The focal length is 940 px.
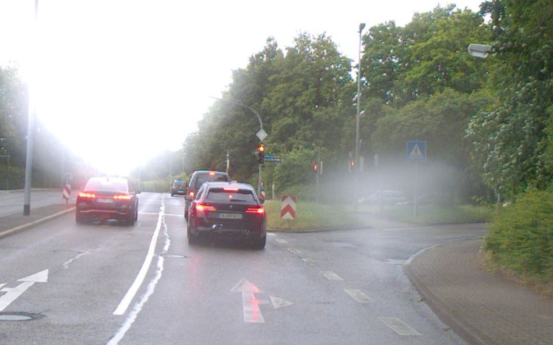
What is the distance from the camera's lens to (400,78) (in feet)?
233

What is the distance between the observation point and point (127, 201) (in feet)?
96.0

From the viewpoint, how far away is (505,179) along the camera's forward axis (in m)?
19.0

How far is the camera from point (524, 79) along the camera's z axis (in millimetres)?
19521

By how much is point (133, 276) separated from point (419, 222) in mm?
24740

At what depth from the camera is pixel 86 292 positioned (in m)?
13.1

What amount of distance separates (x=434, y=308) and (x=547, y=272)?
3197mm

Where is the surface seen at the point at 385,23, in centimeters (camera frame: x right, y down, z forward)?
(874, -1145, 7590)

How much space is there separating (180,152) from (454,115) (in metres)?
22.3

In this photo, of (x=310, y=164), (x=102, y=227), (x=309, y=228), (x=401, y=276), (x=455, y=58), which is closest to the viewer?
(x=401, y=276)

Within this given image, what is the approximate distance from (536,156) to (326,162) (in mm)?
55379

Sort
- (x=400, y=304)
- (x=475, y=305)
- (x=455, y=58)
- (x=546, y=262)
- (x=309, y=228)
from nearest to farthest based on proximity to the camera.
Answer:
(x=475, y=305), (x=400, y=304), (x=546, y=262), (x=309, y=228), (x=455, y=58)

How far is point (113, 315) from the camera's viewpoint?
35.8 ft

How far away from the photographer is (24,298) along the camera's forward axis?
1202cm

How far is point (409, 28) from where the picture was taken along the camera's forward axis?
73.2m

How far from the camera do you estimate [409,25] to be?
2896 inches

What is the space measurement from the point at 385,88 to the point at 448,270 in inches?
2305

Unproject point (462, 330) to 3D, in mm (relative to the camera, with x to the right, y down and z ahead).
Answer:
(2104, 1698, 10617)

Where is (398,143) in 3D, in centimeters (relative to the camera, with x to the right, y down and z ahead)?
(570, -127, 4410)

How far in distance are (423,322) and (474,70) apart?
56.6 m

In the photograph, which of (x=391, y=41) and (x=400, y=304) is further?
(x=391, y=41)

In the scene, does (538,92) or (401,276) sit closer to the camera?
(401,276)

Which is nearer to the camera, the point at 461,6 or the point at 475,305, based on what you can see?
the point at 475,305
